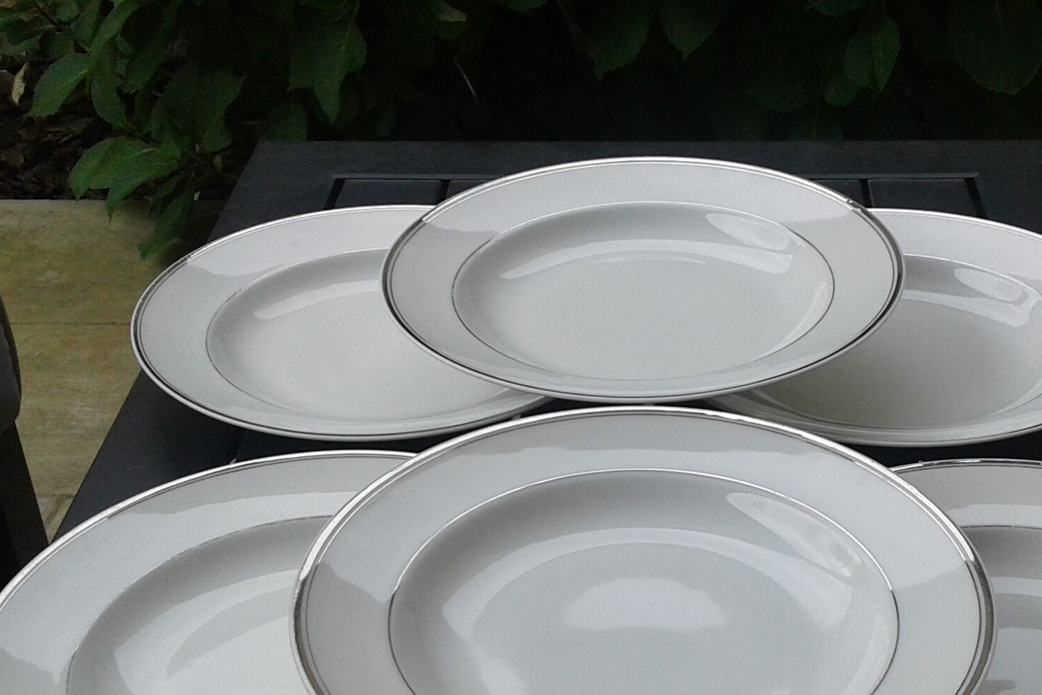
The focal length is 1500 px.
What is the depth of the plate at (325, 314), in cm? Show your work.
Edge pixels: (131, 322), (544, 399)
Real size ≈ 21.7 cm
Apparent size = √((544 - 131)² + (399 - 322)²) = 420 px
Depth = focal length · real size / apparent size = 1500 · 21.7 / 420 = 77.5 cm
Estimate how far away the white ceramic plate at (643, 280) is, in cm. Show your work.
Edge pixels: (383, 280), (902, 280)
Real size ≈ 25.4 cm
Apparent size = 902 - 383 = 519 px
Depth = focal length · real size / apparent size = 1500 · 25.4 / 519 = 73.4 cm
